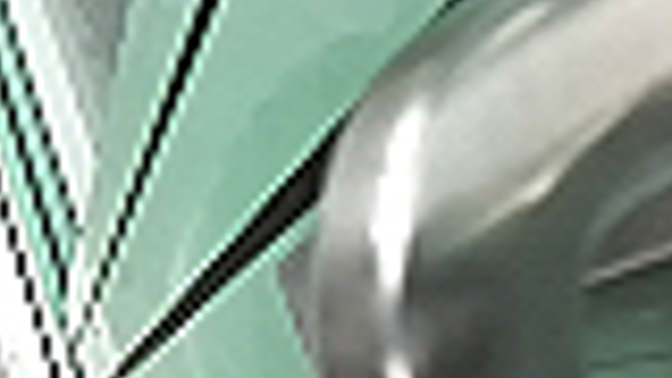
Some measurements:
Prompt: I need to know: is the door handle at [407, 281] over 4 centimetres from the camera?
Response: yes

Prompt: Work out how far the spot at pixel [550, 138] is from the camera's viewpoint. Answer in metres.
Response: Roughly 0.070 metres.

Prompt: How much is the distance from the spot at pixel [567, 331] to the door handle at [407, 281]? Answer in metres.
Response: Approximately 0.016 metres.

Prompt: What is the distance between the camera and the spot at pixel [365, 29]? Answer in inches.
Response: 6.1 inches or so.

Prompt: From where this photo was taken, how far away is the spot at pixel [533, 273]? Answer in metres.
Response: 0.072 metres or so.

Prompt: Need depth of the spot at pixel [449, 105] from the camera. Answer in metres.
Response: 0.072 metres from the camera.

